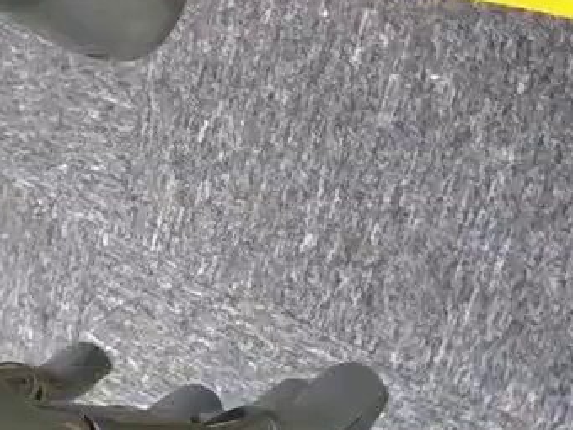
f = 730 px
distance camera to the spot at x=21, y=61 - 0.751 m
range to the spot at x=477, y=49 - 0.547 m
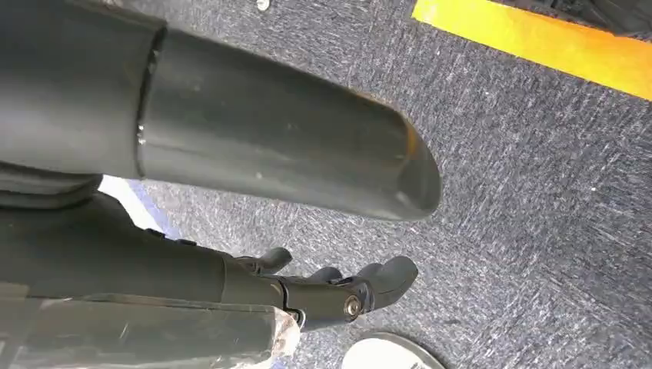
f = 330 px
distance camera to the spot at x=385, y=314 - 0.717 m
range to the spot at x=313, y=215 - 0.801 m
